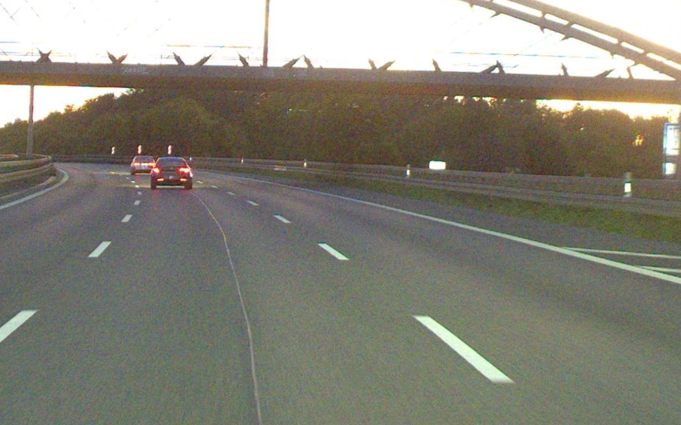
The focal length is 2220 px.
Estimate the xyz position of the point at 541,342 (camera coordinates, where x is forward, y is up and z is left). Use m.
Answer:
(18.23, -1.05, -1.65)

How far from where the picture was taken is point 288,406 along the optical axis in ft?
44.9

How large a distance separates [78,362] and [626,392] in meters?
4.24

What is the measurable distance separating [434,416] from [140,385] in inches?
92.8

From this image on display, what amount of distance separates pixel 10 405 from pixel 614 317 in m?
8.65

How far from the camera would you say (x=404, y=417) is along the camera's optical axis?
12975 millimetres

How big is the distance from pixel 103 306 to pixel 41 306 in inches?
24.2

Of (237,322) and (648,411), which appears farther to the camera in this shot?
(237,322)

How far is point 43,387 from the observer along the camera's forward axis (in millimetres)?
14508

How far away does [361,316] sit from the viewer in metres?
21.1

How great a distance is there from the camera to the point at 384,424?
12.7 m

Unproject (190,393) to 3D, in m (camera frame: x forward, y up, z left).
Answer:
(14.17, -1.15, 0.96)

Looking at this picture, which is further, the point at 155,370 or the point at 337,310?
the point at 337,310

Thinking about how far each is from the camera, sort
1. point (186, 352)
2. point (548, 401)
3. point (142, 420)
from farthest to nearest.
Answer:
point (186, 352) > point (548, 401) > point (142, 420)

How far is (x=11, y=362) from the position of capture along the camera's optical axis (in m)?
16.1

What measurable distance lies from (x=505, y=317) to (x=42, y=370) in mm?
6341

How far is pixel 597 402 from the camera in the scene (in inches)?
547

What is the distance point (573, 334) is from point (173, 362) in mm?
4297

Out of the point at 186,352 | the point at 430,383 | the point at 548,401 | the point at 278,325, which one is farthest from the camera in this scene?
the point at 278,325

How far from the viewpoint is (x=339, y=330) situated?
63.0 feet

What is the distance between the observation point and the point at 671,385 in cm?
1498

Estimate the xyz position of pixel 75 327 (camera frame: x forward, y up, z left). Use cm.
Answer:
(1922, -99, 230)

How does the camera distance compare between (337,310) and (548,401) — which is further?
(337,310)
